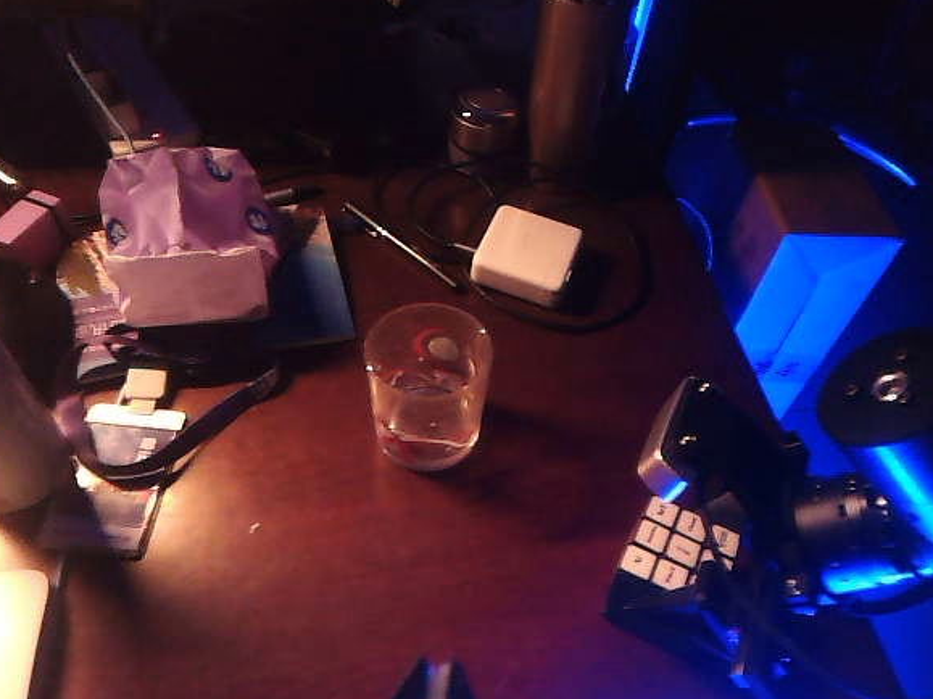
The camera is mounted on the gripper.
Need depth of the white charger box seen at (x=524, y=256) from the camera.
23.7 inches
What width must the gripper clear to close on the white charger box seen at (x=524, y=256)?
3.1 inches
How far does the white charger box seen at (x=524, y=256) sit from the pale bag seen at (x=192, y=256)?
9.9 inches
